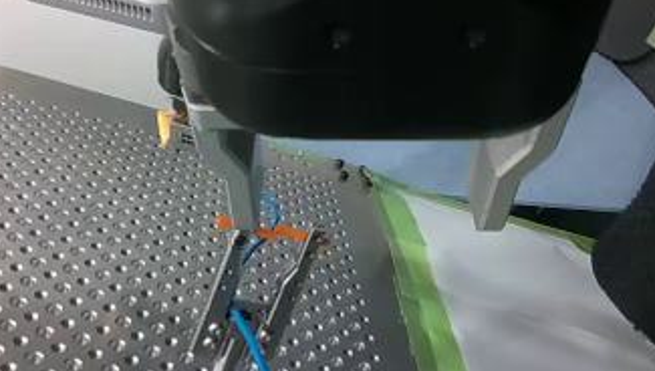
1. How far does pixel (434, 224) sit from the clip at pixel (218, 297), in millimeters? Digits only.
463
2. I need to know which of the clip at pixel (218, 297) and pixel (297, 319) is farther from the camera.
pixel (297, 319)
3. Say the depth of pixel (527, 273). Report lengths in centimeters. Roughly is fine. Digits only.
64
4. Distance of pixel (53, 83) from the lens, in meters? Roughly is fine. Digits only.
0.62
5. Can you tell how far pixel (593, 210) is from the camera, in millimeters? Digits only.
789
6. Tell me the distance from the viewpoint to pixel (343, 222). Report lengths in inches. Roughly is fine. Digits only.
23
